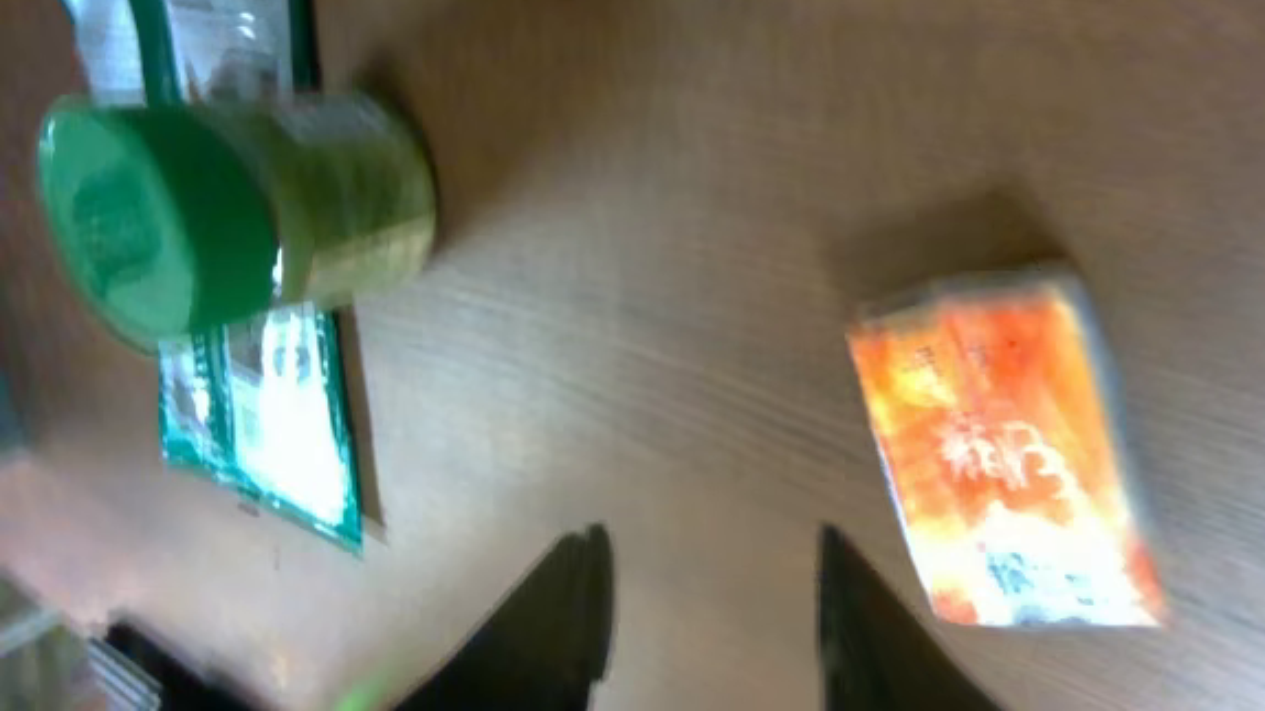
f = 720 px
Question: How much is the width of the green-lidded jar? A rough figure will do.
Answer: 0.06 metres

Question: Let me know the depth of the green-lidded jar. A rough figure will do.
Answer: 0.18 metres

